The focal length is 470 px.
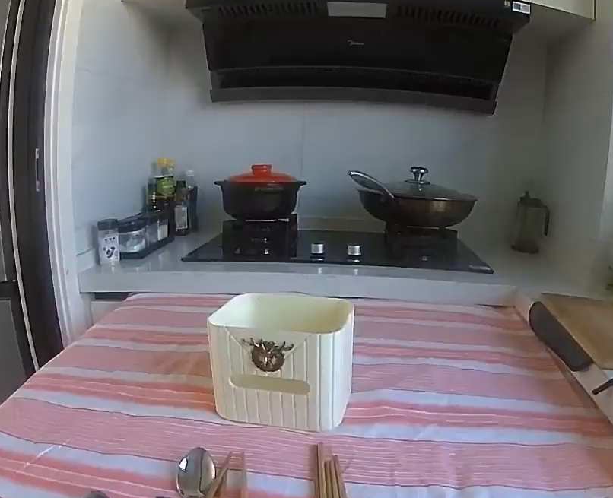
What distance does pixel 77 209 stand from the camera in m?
1.05

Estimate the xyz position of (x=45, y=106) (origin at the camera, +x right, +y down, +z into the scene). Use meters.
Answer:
(-0.594, -0.356, 0.914)

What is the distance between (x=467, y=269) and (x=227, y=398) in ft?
2.40

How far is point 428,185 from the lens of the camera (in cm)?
123.7

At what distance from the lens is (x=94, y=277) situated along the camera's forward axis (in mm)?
1060

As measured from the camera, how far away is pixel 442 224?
1.17 meters

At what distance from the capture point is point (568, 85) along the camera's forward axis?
3.890 ft

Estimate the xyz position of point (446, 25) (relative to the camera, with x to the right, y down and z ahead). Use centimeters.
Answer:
(36.2, -66.2, 119.2)

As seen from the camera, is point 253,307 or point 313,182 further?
point 313,182

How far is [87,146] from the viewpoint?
1.08 meters

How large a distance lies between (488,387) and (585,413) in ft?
0.48

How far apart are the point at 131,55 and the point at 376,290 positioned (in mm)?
993

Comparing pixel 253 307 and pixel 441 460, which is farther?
pixel 253 307

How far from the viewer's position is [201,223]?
159.0 centimetres

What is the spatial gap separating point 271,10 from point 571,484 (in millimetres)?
1288

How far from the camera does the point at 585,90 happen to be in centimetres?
107.0

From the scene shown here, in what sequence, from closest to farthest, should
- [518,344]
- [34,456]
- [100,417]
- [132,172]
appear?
[34,456] → [100,417] → [518,344] → [132,172]

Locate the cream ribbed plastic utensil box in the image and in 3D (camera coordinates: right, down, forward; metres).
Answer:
[281,361], at (-0.029, 0.122, 0.504)
